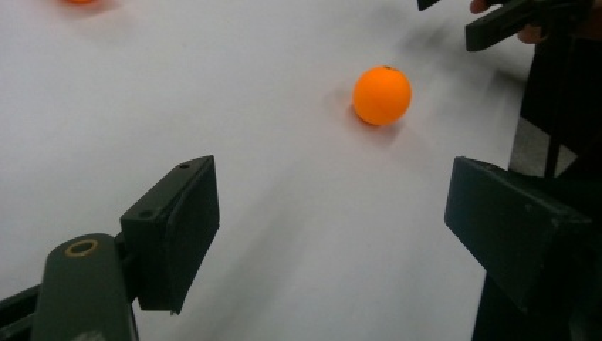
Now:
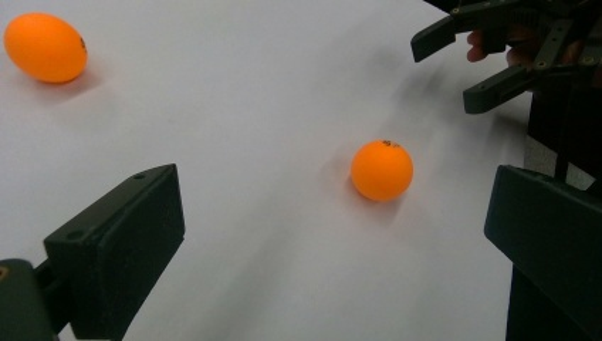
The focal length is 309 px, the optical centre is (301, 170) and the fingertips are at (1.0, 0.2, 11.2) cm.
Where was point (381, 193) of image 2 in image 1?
[381, 117]
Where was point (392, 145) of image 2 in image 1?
[392, 69]
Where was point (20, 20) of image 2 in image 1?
out of view
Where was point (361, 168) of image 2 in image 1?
[362, 90]
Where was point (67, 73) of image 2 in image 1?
out of view
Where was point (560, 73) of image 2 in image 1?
[560, 4]
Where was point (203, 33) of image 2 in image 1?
out of view
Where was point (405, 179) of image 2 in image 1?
[404, 102]
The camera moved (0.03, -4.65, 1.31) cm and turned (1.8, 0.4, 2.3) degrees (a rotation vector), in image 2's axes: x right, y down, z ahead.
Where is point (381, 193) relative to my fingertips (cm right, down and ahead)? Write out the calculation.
Match in image 1: (381, 117)
Lens distortion: small
Without the rotation = (381, 117) rotated by (-1.8, -0.4, -2.3) degrees = (376, 124)
Shift in y = 124 − 193 = -69 px
Pixels from centre = 124 − 170 = -46 px
Depth = (focal length × move down − pixels from centre × move ahead) ÷ shift = (309 × (-4.65) − (-46) × 1.31) ÷ (-69) = (-1436.85 − (-60.26)) ÷ (-69) = -1376.59 ÷ (-69) = 20.0 cm
Right of the camera = (x − centre x) × depth ÷ focal length = (381 − 301) × 20.0 ÷ 309 = 5.2 cm
Down from the camera = (y − centre y) × depth ÷ focal length = (193 − 170) × 20.0 ÷ 309 = 1.5 cm
From the fingertips = (right, down, depth) − fingertips = (5.2, 1.5, 20.0) − (1.0, 0.2, 11.2) = (4.2, 1.3, 8.8) cm
Between the fingers? no
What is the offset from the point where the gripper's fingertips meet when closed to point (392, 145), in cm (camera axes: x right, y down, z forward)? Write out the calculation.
Match in image 1: (392, 69)
Lens distortion: small
Without the rotation = (392, 69) rotated by (-1.8, -0.4, -2.3) degrees = (385, 76)
Shift in y = 76 − 145 = -69 px
Pixels from centre = 76 − 170 = -94 px
Depth = (focal length × move down − pixels from centre × move ahead) ÷ shift = (309 × (-4.65) − (-94) × 1.31) ÷ (-69) = (-1436.85 − (-123.14)) ÷ (-69) = -1313.71 ÷ (-69) = 19.0 cm
Right of the camera = (x − centre x) × depth ÷ focal length = (392 − 301) × 19.0 ÷ 309 = 5.6 cm
Down from the camera = (y − centre y) × depth ÷ focal length = (145 − 170) × 19.0 ÷ 309 = -1.5 cm
From the fingertips = (right, down, depth) − fingertips = (5.6, -1.5, 19.0) − (1.0, 0.2, 11.2) = (4.6, -1.7, 7.8) cm
Between the fingers? no
